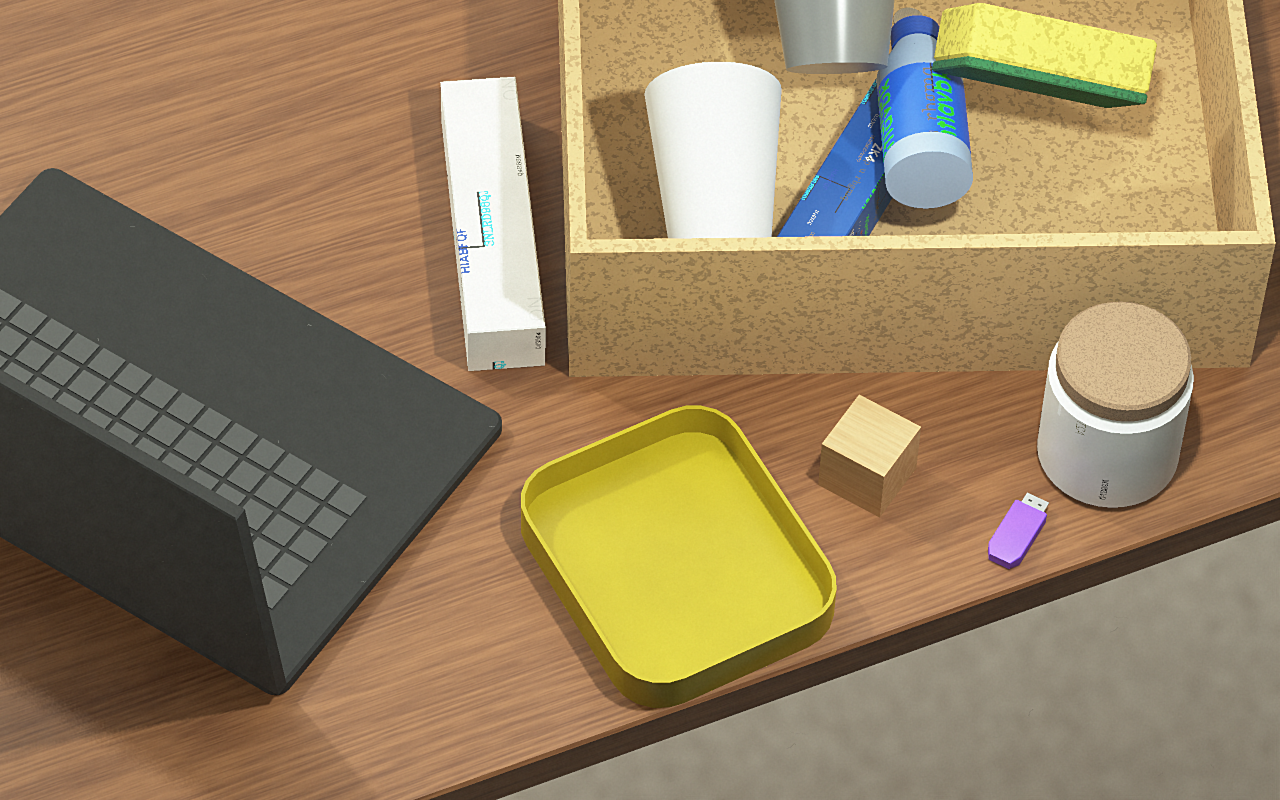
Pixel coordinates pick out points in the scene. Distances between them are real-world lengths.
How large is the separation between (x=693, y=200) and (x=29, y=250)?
399mm

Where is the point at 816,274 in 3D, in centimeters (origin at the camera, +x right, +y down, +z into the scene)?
(10.1, -7.1, 278.4)

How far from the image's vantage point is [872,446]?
2.783 m

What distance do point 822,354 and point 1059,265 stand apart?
0.155 metres

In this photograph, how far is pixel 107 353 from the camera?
2845 mm

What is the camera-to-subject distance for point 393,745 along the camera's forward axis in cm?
271.0

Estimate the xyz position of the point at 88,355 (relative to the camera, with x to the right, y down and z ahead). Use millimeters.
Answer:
(-321, -26, 2844)

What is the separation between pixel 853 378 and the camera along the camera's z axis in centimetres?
286.2

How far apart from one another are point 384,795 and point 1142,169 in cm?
62.7

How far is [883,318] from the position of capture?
9.255 feet

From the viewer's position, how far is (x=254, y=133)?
9.707ft

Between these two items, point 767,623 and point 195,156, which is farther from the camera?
point 195,156

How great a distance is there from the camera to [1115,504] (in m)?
2.803

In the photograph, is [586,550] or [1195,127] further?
[1195,127]

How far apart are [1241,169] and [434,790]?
59.5 centimetres

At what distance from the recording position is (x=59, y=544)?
2733 mm
